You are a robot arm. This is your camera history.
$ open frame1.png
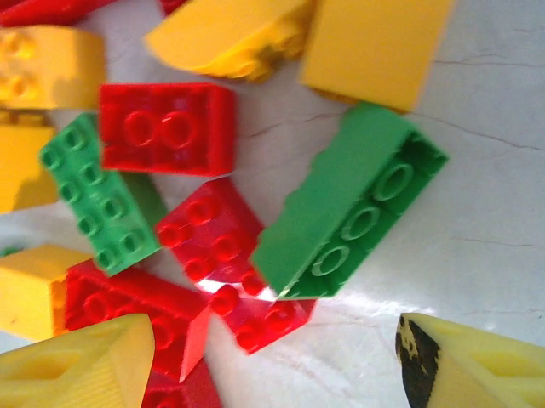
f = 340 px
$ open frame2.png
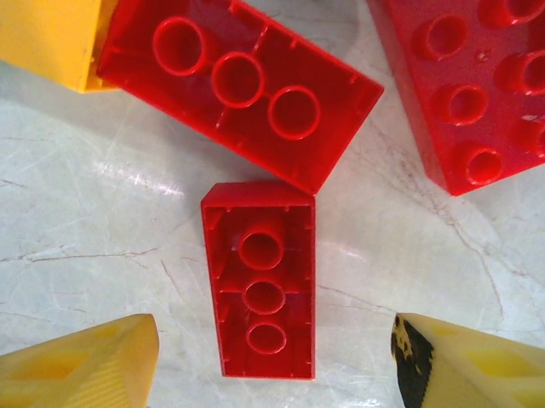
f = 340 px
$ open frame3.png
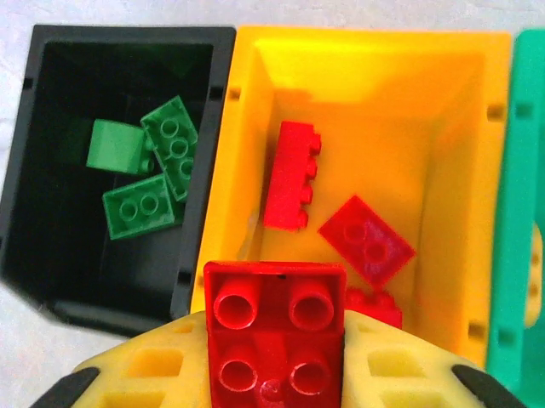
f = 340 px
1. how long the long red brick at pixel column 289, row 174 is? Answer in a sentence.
I make the long red brick at pixel column 289, row 174 about 6.4 centimetres.
